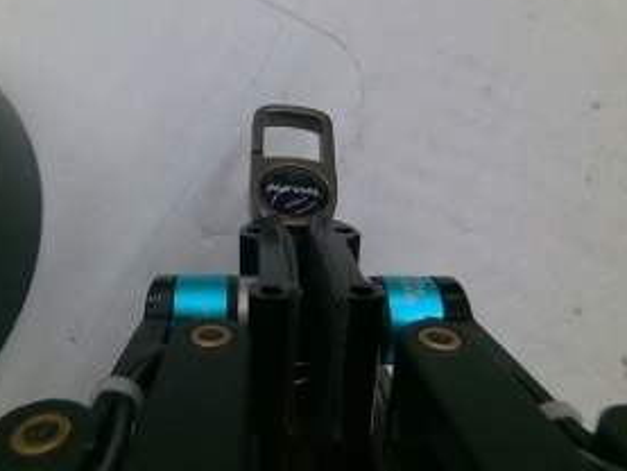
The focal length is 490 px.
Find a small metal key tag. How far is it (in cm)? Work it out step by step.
Position in the image: (293, 173)
Edge pixels: (252, 165), (333, 165)
Apparent size = 333 − 252 = 81 px
True size ≈ 2.0 cm
Distance = focal length × true size ÷ apparent size = 490 × 2.0 ÷ 81 = 12.1 cm
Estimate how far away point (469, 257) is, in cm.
14.4
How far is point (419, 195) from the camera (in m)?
0.150
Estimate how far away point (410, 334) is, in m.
0.073
